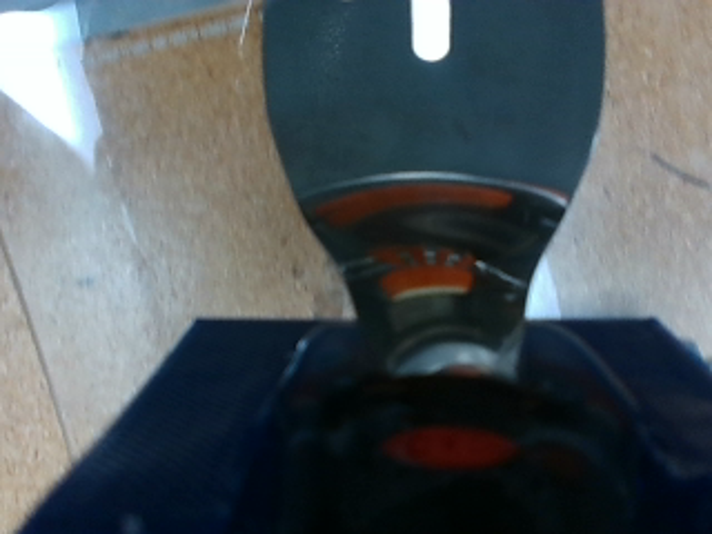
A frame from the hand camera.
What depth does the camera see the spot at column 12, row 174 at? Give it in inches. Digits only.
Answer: 9.6
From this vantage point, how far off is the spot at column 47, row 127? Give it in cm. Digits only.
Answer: 24.4
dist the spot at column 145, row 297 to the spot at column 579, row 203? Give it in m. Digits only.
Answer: 0.166
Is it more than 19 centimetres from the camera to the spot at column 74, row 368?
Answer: Yes.
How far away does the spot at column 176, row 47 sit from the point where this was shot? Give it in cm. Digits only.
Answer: 24.4
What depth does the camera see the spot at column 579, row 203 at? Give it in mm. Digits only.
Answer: 258
